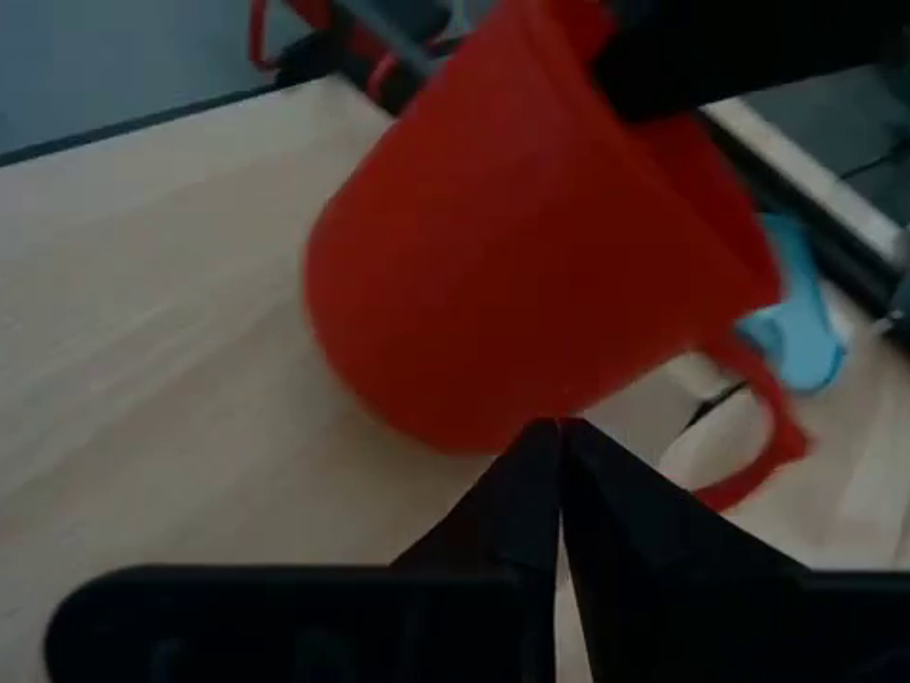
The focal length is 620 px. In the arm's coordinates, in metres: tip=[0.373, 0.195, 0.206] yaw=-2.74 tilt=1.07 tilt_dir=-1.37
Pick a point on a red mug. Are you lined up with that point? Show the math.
Red mug: pixel (539, 249)
Going straight down, the gripper lands at: (463, 580)
Offset right in the picture ≈ -0.009 m (measured parallel to the ground, though from here the point appears right of the landing spot)
Offset up in the picture ≈ 0.037 m
Picture right, in the arm's axes = (cos(yaw), sin(yaw)) = (cos(-2.74), sin(-2.74)) = (-0.920, -0.391)
Picture up, in the arm's axes = (-sin(yaw), cos(yaw)) = (0.391, -0.920)
Move = offset right × picture right + offset up × picture up = -0.009 × (-0.920, -0.391) + 0.037 × (0.391, -0.920) = (0.023, -0.031) m
New position = tip + move = (0.373, 0.195) + (0.023, -0.031) = (0.396, 0.164) m
Distance to move = √(0.023² + (-0.031)²) = 0.039 m
Lined up (within 0.02 m)? 0.039 ≥ 0.02, so no
